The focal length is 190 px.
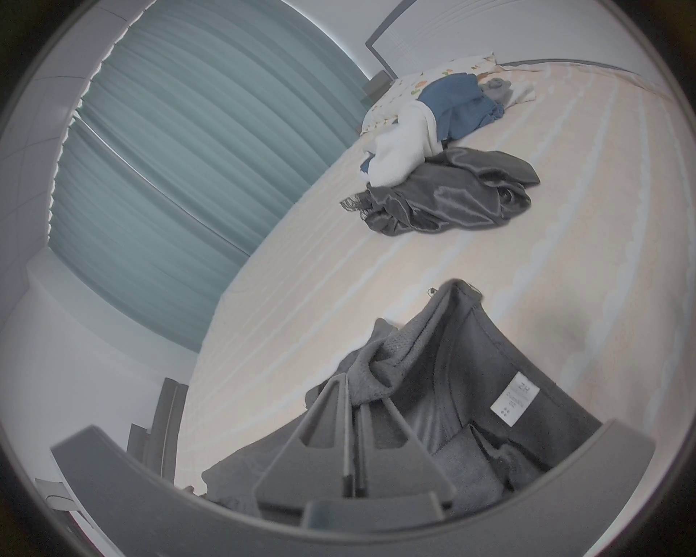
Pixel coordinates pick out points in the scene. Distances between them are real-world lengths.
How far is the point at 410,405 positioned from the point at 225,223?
1.67m

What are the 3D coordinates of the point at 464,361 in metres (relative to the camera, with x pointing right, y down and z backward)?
(0.091, 0.064, -0.124)

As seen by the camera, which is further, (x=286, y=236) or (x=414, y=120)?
(x=286, y=236)

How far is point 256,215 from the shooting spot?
4.491 ft

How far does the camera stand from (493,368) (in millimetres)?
107

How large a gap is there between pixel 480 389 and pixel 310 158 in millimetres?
1566

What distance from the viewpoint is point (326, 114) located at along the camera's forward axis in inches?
43.60

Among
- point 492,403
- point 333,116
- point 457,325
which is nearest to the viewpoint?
point 492,403

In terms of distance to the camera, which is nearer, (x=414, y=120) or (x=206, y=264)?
(x=414, y=120)

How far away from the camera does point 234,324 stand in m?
0.62

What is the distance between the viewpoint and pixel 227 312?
2.726ft

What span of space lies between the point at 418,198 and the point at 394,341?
18.7cm

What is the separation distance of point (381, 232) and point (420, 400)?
23.4 cm

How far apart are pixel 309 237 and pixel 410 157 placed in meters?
0.36

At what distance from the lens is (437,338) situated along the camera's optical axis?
0.14 m

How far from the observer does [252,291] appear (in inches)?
26.16

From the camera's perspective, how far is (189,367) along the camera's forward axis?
66.97 inches

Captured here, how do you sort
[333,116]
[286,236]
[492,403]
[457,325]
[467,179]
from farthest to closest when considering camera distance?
[333,116]
[286,236]
[467,179]
[457,325]
[492,403]

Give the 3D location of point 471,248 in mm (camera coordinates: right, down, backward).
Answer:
(128, -32, -172)

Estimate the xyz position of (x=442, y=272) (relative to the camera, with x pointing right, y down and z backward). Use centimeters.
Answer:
(9.9, -0.7, -18.4)

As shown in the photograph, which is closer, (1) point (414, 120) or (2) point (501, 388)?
(2) point (501, 388)

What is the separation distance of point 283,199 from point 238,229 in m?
0.45

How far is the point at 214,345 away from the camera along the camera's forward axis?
0.70 meters
